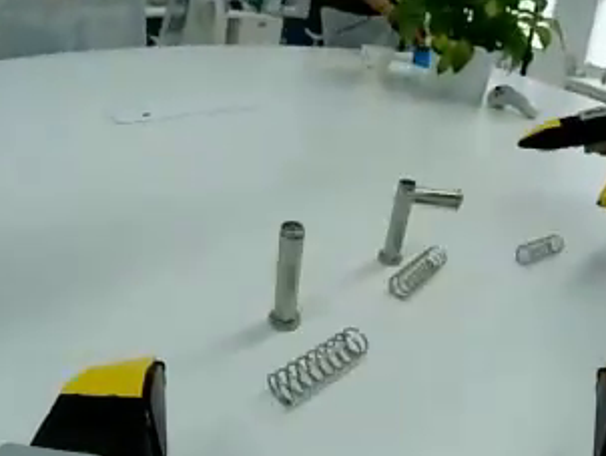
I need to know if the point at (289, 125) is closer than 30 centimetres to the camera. No.
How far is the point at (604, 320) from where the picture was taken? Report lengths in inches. 9.0 inches.
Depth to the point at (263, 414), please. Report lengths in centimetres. 17.0 centimetres.
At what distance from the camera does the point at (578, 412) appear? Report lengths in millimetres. 165 millimetres.
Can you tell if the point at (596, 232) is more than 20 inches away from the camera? No.
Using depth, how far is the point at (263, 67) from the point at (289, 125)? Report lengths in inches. 17.2 inches.
